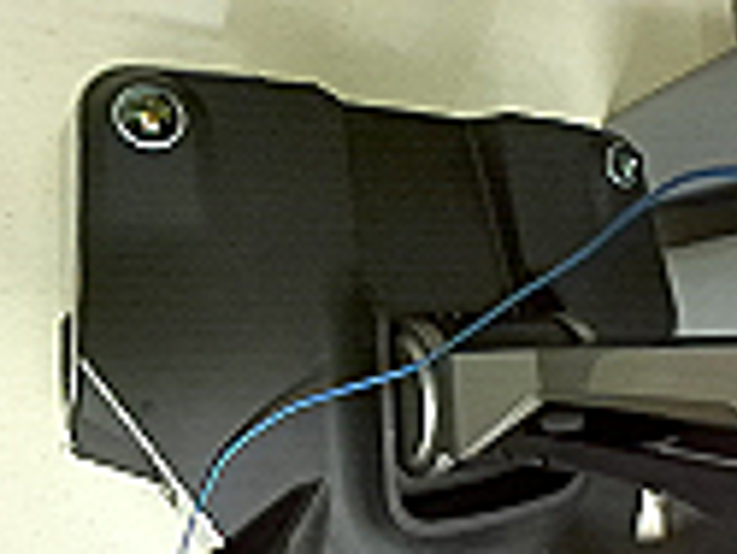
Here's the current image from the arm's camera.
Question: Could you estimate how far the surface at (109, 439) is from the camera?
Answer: 44.4 centimeters

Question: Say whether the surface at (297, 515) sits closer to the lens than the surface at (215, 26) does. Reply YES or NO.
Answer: YES

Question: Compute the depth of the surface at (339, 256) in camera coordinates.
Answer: 48.0 centimeters

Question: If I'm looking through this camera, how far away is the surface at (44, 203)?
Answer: 68.1 centimeters

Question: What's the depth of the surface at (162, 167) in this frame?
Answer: 45.5 centimeters

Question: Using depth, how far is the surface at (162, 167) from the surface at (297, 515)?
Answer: 39.6 centimeters

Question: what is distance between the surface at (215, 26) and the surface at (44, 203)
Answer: 33.8 centimeters

